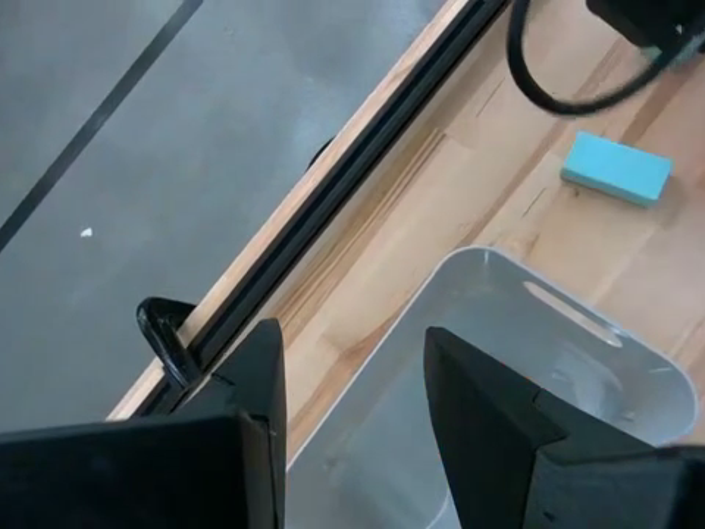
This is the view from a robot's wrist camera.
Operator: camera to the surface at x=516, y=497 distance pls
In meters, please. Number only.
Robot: 0.065
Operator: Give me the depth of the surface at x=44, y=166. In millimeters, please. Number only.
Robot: 1697
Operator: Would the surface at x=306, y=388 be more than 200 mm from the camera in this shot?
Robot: yes
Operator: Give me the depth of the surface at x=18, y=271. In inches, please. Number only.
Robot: 64.4
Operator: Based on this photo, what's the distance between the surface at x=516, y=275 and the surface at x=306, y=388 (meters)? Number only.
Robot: 0.170
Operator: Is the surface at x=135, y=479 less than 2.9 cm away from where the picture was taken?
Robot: no
